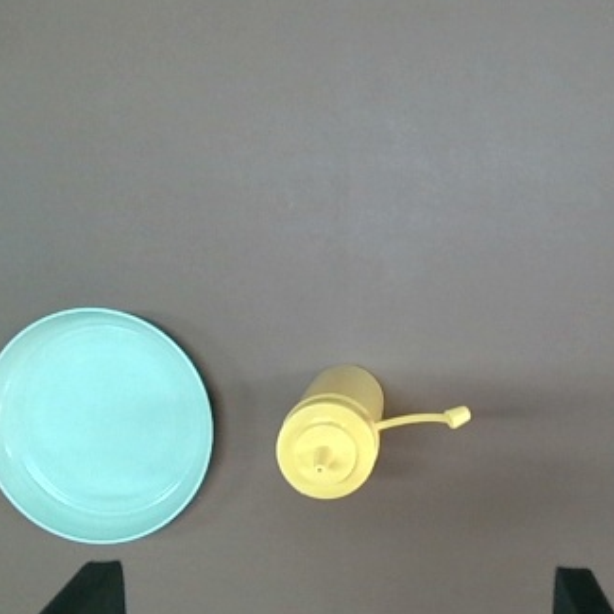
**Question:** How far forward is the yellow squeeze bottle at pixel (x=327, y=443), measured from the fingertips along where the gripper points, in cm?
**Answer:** about 27.1 centimeters

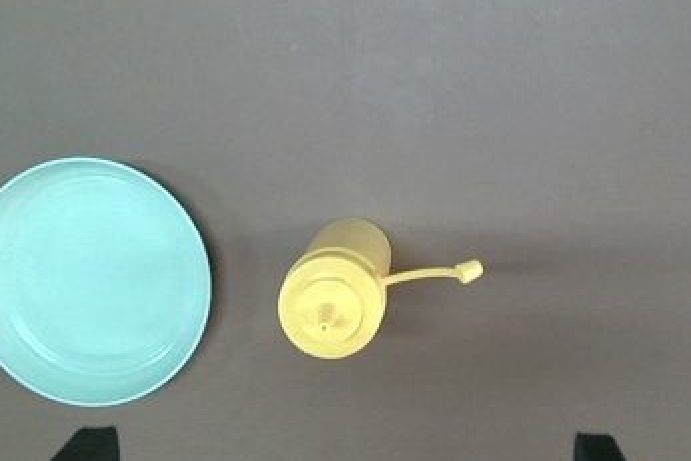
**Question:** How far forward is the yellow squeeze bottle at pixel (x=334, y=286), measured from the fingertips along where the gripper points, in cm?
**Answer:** about 27.3 centimeters

